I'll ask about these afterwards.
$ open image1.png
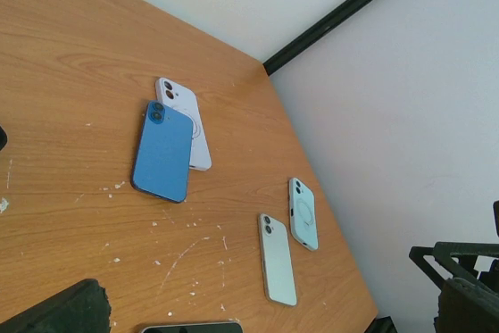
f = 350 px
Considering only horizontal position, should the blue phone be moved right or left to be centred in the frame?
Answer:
right
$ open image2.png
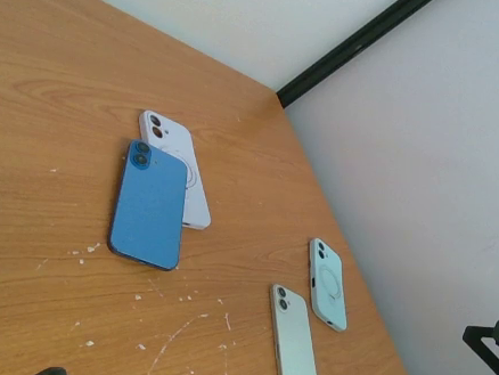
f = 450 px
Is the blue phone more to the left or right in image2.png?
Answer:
left
